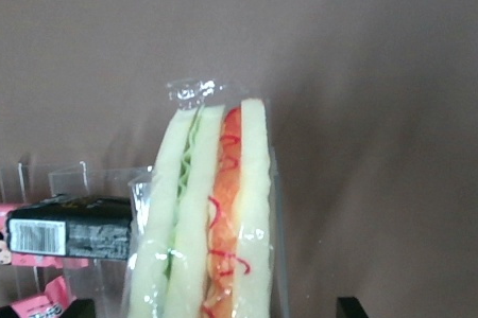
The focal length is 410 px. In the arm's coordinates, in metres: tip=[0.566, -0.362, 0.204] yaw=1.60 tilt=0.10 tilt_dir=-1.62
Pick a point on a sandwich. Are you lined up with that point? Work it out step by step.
Sandwich: pixel (219, 299)
Spot straight below the gripper: (219, 301)
Offset right in the picture ≈ 0.002 m
Offset up in the picture ≈ 0.007 m
Picture right, in the arm's axes = (cos(yaw), sin(yaw)) = (cos(1.60), sin(1.60)) = (-0.029, 1.000)
Picture up, in the arm's axes = (-sin(yaw), cos(yaw)) = (-1.000, -0.029)
Move = offset right × picture right + offset up × picture up = 0.002 × (-0.029, 1.000) + 0.007 × (-1.000, -0.029) = (-0.007, 0.002) m
Goal = tip + move = (0.566, -0.362) + (-0.007, 0.002) = (0.559, -0.360) m
Length of the move = √((-0.007)² + 0.002²) = 0.007 m
Lined up (within 0.02 m)? 0.007 < 0.02, so yes
